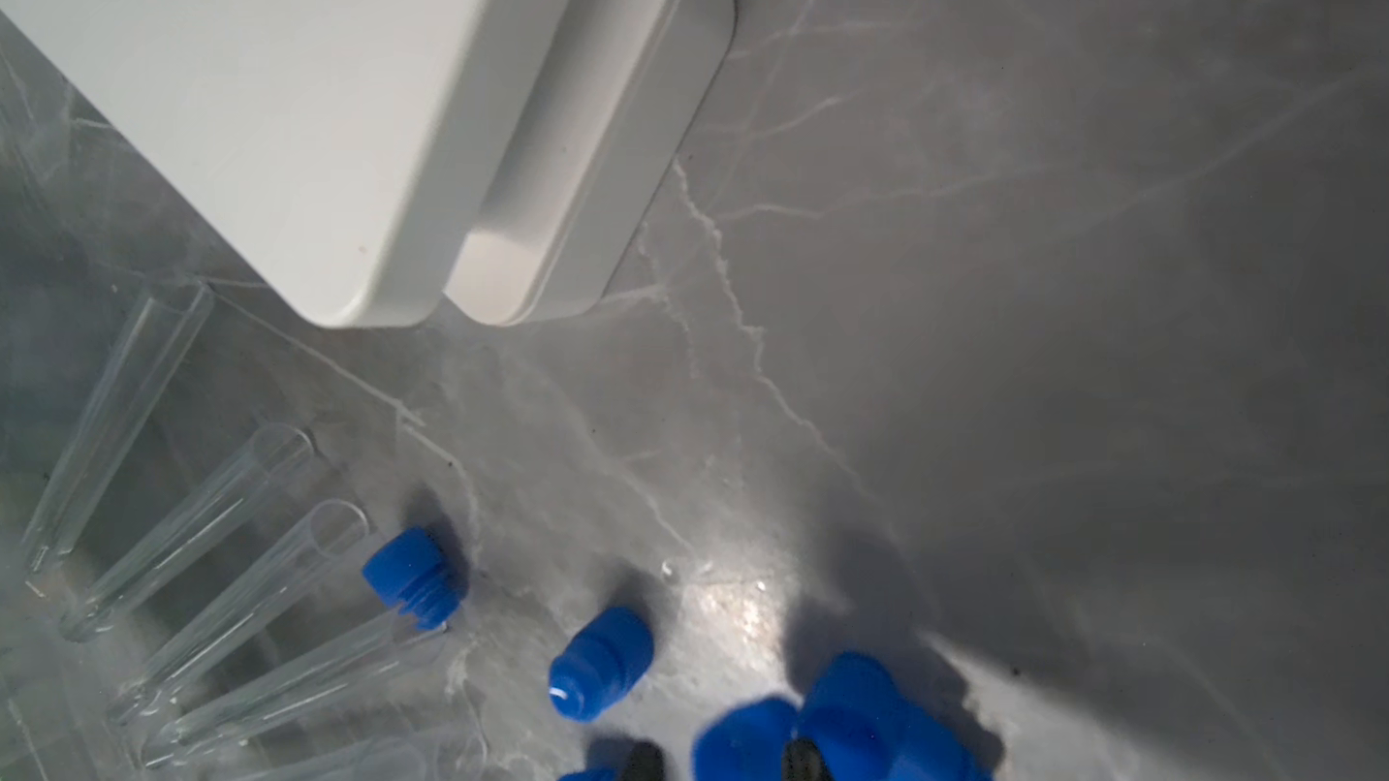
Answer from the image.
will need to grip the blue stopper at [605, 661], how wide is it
1.5 centimeters

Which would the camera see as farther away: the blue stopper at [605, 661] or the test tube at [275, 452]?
The test tube

